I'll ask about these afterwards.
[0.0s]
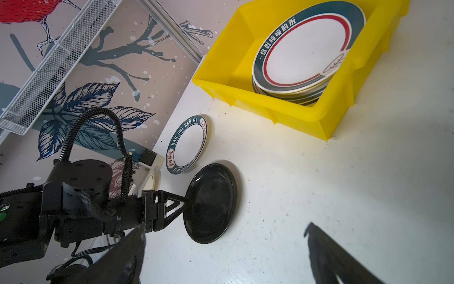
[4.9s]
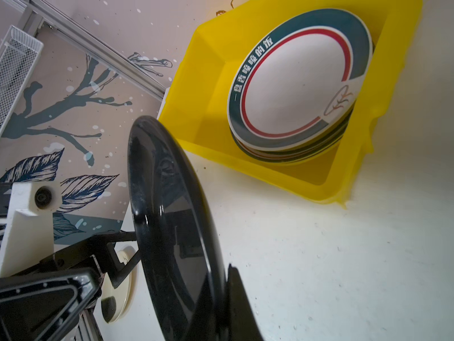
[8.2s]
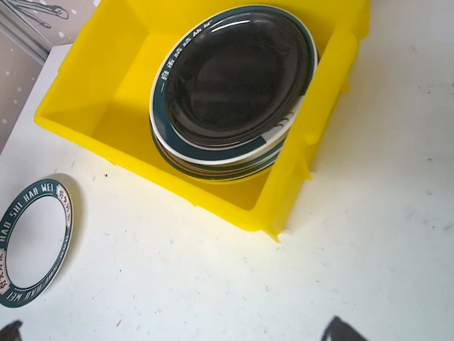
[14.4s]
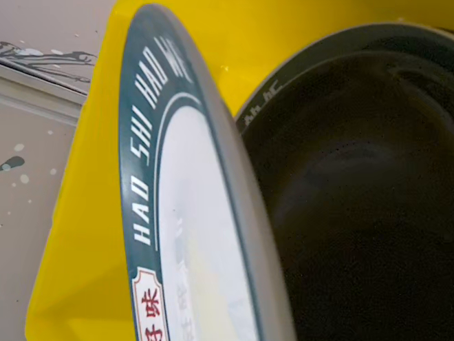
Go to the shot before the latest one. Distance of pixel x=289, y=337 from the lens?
28.6 cm.
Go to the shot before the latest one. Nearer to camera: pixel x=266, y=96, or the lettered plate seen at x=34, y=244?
Pixel x=266, y=96.
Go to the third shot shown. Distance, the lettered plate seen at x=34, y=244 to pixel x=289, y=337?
38.2 cm.
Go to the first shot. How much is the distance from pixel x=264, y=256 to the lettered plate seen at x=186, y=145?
34.5 cm.
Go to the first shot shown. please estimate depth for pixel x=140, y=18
60.5 cm.
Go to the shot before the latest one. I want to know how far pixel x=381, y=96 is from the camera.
33.6 cm.
